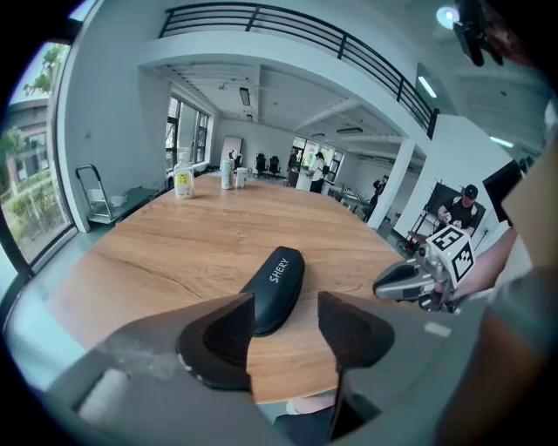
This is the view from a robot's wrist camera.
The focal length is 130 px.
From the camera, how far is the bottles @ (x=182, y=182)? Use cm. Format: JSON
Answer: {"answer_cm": 39.6}
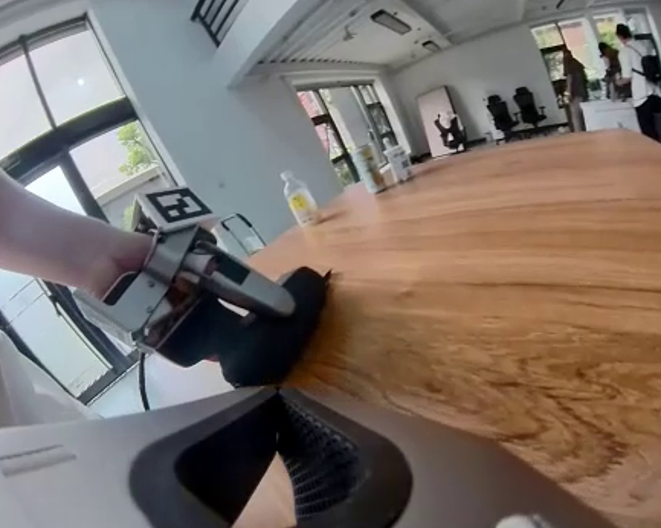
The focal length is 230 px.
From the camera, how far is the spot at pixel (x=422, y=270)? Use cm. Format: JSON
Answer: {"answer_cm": 26.5}
